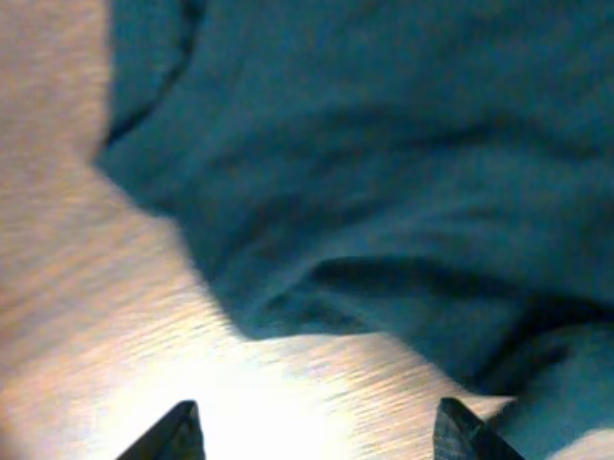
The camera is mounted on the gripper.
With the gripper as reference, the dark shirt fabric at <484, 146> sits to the right.
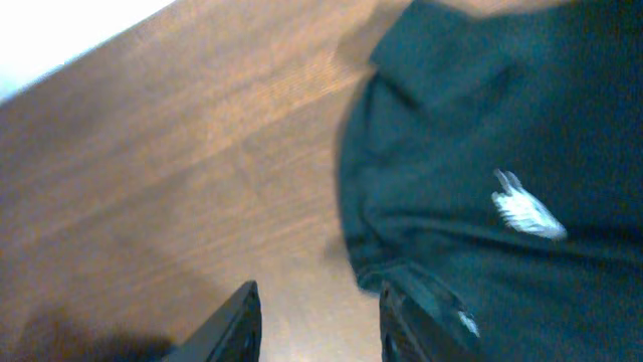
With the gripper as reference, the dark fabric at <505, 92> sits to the right.
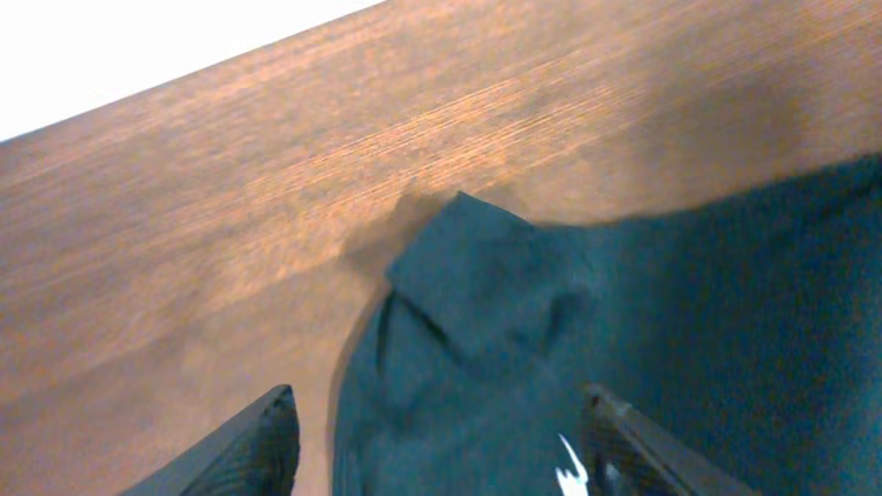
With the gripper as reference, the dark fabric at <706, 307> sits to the right.
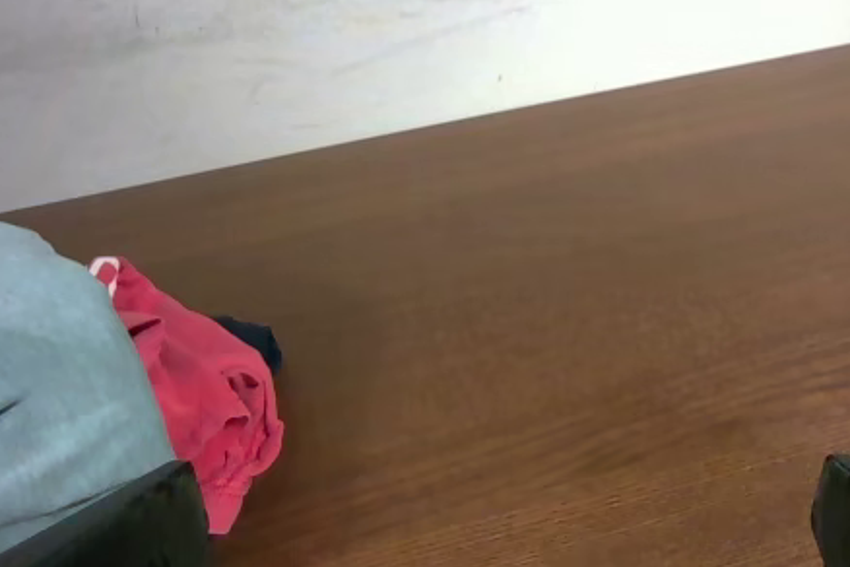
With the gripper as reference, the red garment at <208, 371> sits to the left.
